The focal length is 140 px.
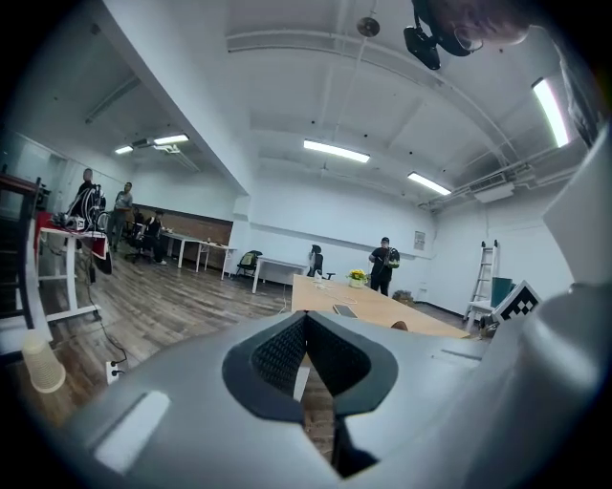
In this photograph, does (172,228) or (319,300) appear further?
(172,228)

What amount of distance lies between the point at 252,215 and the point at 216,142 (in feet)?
6.77

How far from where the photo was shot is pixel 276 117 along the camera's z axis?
7.477ft

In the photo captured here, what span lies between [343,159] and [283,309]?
136.03 inches

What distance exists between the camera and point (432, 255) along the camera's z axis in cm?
377.1

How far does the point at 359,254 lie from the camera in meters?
3.72

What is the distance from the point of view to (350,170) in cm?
341.2

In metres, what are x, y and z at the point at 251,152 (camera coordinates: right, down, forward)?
(-1.191, -2.043, 2.871)

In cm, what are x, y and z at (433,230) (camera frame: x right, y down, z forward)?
(427.8, -36.9, 382.7)

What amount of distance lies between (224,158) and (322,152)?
2.11m

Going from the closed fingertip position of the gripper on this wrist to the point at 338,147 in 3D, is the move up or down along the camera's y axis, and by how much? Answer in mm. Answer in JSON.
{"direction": "up", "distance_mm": 1664}

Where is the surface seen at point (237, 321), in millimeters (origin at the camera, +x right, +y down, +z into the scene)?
(-801, 961, 1515)

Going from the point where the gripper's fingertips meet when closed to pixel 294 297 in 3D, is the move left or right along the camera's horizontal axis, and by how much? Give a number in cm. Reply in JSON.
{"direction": "left", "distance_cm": 6.2}

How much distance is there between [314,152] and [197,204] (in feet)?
11.42

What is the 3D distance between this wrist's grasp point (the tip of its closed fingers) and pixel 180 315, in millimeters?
1922

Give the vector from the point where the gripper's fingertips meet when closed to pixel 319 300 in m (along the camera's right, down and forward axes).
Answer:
(0.076, 0.265, 0.634)

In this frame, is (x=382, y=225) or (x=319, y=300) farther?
(x=382, y=225)

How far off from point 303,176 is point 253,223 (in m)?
1.81

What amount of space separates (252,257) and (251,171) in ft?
6.75

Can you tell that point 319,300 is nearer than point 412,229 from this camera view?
Yes

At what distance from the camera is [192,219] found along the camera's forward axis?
355.6 cm

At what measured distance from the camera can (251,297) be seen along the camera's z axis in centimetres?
239.0

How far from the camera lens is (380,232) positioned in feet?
12.19

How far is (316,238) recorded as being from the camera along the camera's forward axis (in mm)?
3711

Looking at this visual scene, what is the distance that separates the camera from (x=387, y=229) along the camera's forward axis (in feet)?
12.24
